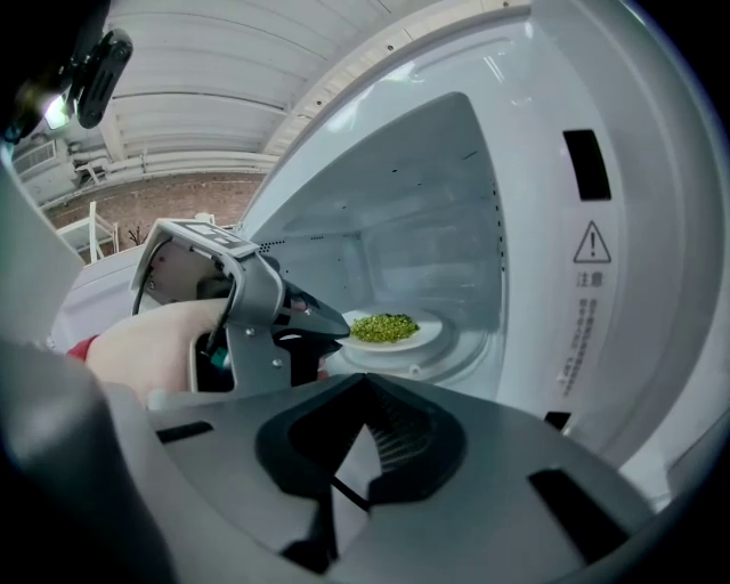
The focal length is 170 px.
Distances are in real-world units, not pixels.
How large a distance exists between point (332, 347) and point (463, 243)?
258mm

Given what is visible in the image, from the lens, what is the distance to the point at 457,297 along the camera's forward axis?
29.5 cm

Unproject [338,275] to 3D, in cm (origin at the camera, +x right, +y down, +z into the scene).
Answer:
(-5.5, -2.5, 34.9)

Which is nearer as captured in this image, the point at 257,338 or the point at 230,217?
the point at 257,338

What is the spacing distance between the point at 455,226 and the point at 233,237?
300 millimetres

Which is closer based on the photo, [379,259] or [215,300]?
[215,300]

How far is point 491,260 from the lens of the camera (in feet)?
0.80

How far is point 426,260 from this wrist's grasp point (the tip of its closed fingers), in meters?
0.26

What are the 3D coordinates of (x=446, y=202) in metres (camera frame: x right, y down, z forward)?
(0.124, -0.130, 0.232)

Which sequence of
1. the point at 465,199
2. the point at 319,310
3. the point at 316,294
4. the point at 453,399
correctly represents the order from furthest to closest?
1. the point at 316,294
2. the point at 465,199
3. the point at 319,310
4. the point at 453,399

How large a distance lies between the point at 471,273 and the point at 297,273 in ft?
0.98

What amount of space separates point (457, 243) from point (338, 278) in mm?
235

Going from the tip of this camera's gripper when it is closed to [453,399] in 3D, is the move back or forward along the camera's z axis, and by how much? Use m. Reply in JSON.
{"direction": "back", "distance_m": 0.041}

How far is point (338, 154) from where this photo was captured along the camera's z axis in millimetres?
74

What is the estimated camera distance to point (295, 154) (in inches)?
3.58

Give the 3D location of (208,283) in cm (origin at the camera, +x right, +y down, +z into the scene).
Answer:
(-10.9, -0.3, 9.5)

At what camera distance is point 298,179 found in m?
0.10

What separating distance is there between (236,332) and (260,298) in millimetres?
21

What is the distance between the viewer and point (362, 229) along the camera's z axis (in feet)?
1.16

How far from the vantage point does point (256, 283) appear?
8.3 centimetres

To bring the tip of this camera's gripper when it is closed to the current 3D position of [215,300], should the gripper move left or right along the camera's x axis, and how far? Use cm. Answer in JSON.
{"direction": "left", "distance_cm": 8.4}

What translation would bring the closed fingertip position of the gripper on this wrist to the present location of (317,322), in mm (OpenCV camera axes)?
(-34, -24, 36)

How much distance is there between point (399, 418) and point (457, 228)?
0.28 metres

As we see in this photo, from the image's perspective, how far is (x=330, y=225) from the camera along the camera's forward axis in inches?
10.71

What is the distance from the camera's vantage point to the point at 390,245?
1.140 feet

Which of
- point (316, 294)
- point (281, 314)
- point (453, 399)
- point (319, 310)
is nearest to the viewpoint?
point (453, 399)
